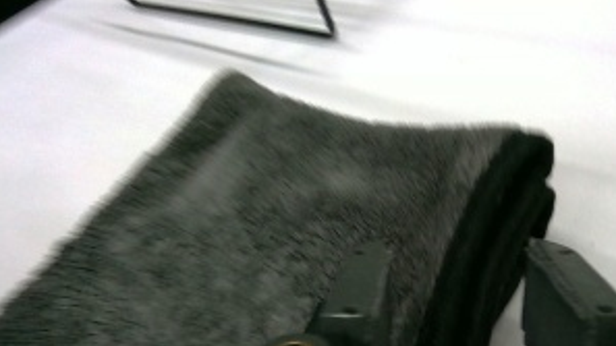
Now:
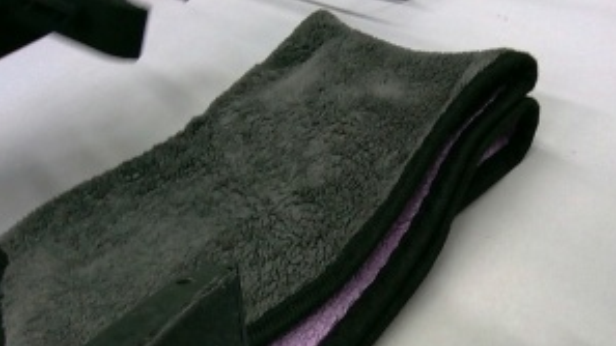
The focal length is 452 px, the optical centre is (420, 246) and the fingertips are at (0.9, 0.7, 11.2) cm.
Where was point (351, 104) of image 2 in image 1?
[302, 210]
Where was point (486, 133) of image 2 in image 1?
[506, 253]
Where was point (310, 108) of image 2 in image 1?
[244, 222]
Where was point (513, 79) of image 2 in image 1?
[528, 170]
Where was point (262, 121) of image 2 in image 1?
[177, 248]
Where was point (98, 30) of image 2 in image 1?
out of view
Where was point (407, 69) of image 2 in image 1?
[365, 148]
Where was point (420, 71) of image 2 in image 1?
[383, 151]
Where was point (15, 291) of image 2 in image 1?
out of view
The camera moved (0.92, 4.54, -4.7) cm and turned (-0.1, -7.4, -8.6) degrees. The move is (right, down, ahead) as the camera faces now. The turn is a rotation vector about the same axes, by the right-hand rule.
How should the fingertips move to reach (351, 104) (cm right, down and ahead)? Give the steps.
Same point in image 1: (302, 210)
Lens distortion: small
Corrected for the turn = (302, 210) rotated by (0.1, 7.4, 8.6) degrees = (369, 198)
Parallax in y = 198 - 104 = 94 px
Pixels from centre = 198 - 246 = -48 px
Depth = (focal length * move down - pixels from centre * move ahead) / parallax = (452 * 4.54 - (-48) * (-4.7)) / 94 = (2052.08 - 225.6) / 94 = 1826.48 / 94 = 19.4 cm
Right of the camera = (x - centre x) * depth / focal length = (351 - 420) * 19.4 / 452 = -3.0 cm
Down from the camera = (y - centre y) * depth / focal length = (104 - 246) * 19.4 / 452 = -6.1 cm
Offset = (right, down, depth) - fingertips = (-3.0, -6.1, 19.4) - (0.9, 0.7, 11.2) = (-3.9, -6.8, 8.2) cm
Would the fingertips close on that exact spot? no
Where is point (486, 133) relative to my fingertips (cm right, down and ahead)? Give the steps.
Same point in image 1: (506, 253)
Lens distortion: small
Corrected for the turn = (506, 253) rotated by (0.1, 7.4, 8.6) degrees = (566, 270)
Parallax in y = 270 - 133 = 137 px
Pixels from centre = 270 - 246 = 24 px
Depth = (focal length * move down - pixels from centre * move ahead) / parallax = (452 * 4.54 - 24 * (-4.7)) / 137 = (2052.08 - (-112.8)) / 137 = 2164.88 / 137 = 15.8 cm
Right of the camera = (x - centre x) * depth / focal length = (486 - 420) * 15.8 / 452 = 2.3 cm
Down from the camera = (y - centre y) * depth / focal length = (133 - 246) * 15.8 / 452 = -4.0 cm
Offset = (right, down, depth) - fingertips = (2.3, -4.0, 15.8) - (0.9, 0.7, 11.2) = (1.4, -4.7, 4.6) cm
Would the fingertips close on that exact spot? no
